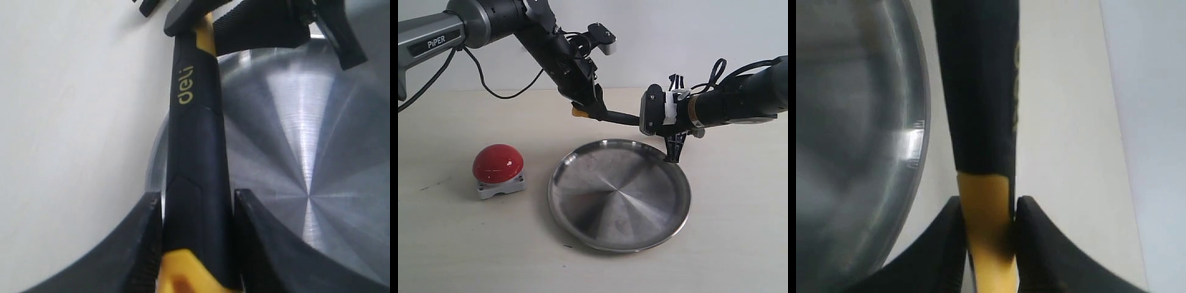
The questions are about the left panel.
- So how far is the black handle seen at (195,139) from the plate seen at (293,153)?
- 153 mm
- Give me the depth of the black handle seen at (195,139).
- 115 mm
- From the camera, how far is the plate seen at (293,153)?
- 244 mm
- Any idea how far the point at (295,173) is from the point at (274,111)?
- 53 mm
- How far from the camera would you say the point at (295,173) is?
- 241 mm
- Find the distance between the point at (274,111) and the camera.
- 249 mm
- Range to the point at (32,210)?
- 235 mm
